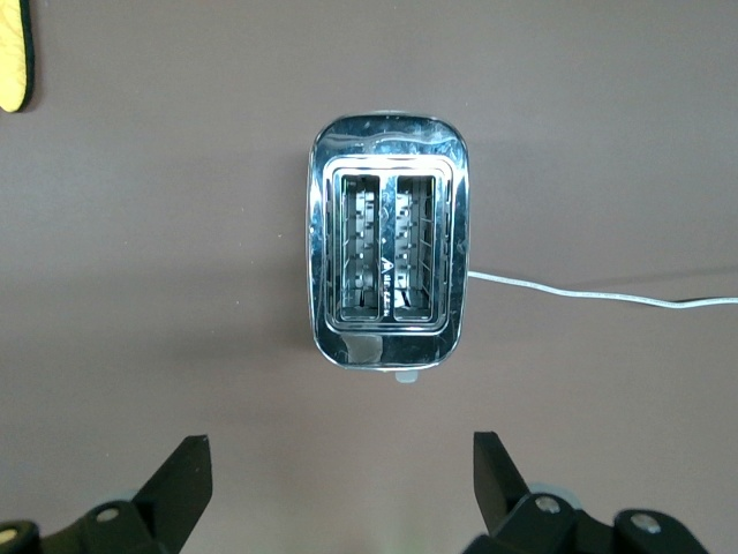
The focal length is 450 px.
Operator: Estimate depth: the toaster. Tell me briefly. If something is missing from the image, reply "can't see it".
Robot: I'd estimate 43.2 cm.
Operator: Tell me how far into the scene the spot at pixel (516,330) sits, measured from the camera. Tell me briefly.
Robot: Depth: 62.9 cm.
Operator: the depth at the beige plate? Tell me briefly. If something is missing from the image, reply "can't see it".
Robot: can't see it
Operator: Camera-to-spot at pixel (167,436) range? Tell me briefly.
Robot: Depth: 65.8 cm.
